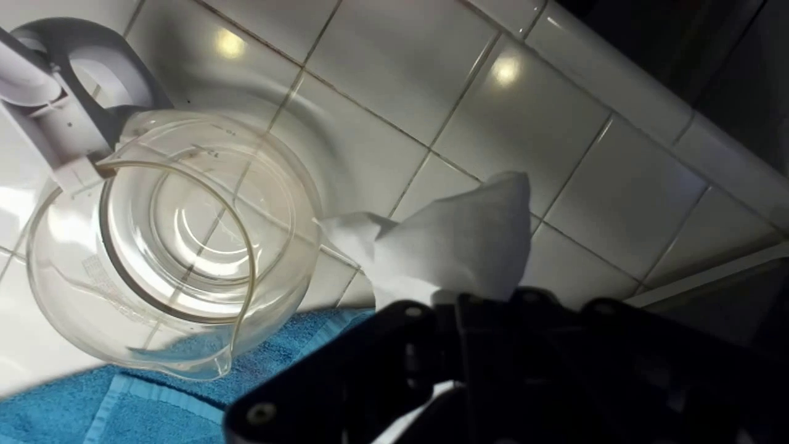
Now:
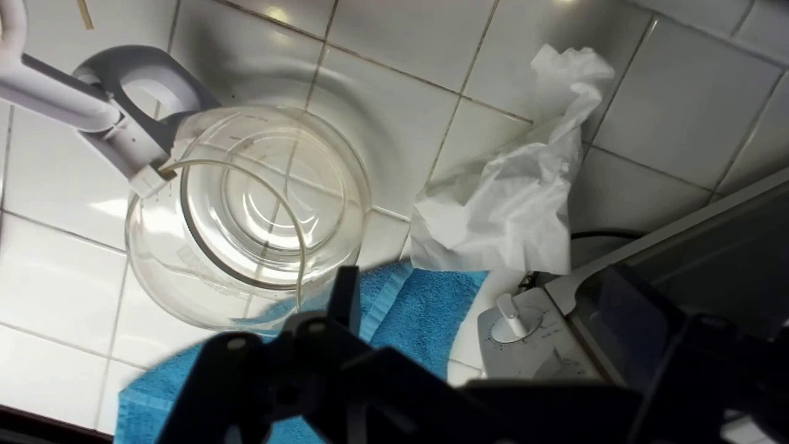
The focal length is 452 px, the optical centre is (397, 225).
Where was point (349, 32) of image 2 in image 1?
[330, 64]
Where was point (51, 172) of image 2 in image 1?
out of view
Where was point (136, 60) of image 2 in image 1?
[88, 37]
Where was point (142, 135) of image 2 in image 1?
[83, 121]
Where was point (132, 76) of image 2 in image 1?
[81, 53]
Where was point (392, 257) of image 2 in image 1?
[329, 302]
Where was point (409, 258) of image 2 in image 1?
[349, 305]
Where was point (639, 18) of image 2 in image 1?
[599, 113]
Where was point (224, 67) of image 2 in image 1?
[185, 69]
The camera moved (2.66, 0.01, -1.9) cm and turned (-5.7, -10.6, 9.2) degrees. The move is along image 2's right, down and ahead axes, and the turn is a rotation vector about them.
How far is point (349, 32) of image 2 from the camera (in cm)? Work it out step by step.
Same point in image 1: (330, 64)
Lens distortion: small
Corrected for the turn = (330, 64) rotated by (5.7, 10.6, -9.2) degrees = (384, 21)
Parallax in x = 384 - 349 = 35 px
Pixels from centre = 384 - 397 = -13 px
Depth = (focal length × move right - pixels from centre × move ahead) / parallax = (452 × 2.66 - (-13) × (-1.9)) / 35 = (1202.32 - 24.7) / 35 = 1177.62 / 35 = 33.6 cm
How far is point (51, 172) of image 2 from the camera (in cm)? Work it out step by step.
Same point in image 1: out of view, so can't triangulate
Depth ≈ 38.3 cm
